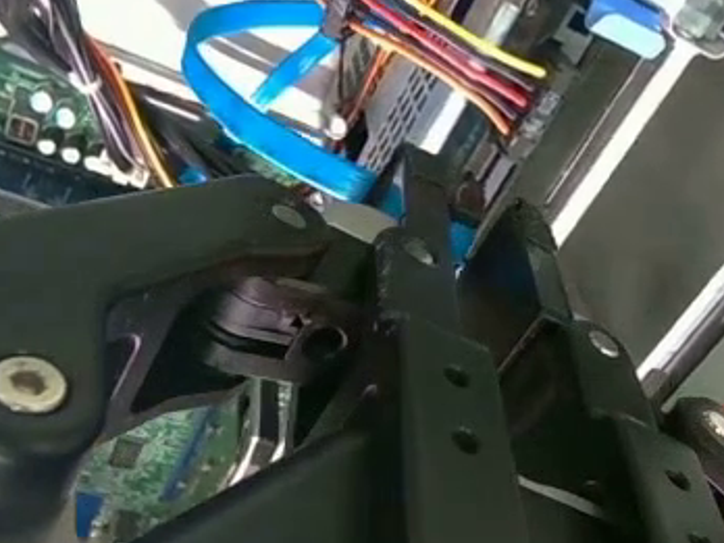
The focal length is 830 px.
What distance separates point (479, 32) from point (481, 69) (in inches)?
0.63

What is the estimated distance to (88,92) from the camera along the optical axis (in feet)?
0.851

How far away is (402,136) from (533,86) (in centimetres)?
5.0

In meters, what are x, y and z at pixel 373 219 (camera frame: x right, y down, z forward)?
(0.002, -0.008, 0.132)

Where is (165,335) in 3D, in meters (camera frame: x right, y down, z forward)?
(-0.022, 0.007, 0.096)

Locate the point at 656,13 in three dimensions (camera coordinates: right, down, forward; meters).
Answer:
(0.063, -0.056, 0.174)

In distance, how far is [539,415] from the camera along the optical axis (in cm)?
11.3

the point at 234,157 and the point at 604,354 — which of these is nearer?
the point at 604,354

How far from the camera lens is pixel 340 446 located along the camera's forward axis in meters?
0.084

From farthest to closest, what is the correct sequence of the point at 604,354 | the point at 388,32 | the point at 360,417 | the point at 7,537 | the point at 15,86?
the point at 15,86 → the point at 388,32 → the point at 604,354 → the point at 360,417 → the point at 7,537

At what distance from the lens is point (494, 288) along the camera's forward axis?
0.141 metres

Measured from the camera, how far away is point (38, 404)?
0.068 meters

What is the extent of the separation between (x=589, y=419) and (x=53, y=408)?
0.064m

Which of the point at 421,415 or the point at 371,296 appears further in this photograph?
the point at 371,296

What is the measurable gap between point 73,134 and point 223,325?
0.247 m

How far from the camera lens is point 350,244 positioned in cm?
11.6

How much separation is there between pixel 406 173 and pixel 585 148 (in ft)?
0.237

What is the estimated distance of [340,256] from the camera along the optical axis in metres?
0.114

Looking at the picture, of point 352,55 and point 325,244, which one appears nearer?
point 325,244

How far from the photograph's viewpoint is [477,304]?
14.3 cm

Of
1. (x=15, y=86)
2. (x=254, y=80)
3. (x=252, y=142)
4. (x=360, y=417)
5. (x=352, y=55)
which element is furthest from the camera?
(x=254, y=80)

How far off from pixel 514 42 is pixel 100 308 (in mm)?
135

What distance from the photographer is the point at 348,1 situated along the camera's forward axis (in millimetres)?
176
